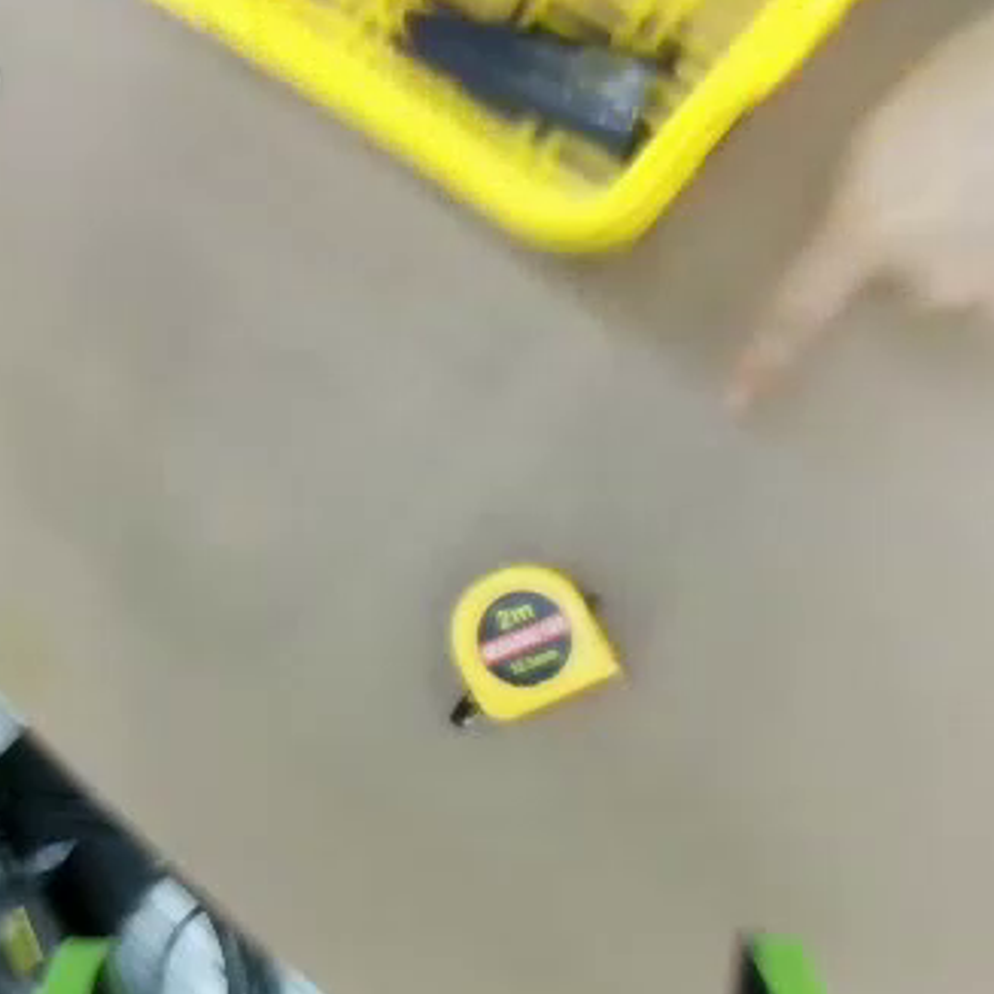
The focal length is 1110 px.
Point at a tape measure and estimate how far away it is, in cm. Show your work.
Position in the image: (530, 645)
Endpoints: (456, 667), (593, 608)
Span in the image = √((593 - 456)² + (667 - 608)²) = 149 px
True span ≈ 6.0 cm
Depth = focal length × true span / span in the image = 1110 × 6.0 / 149 = 44.7 cm
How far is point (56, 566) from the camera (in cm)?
51.9
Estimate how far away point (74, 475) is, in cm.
51.2
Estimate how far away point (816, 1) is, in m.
0.237
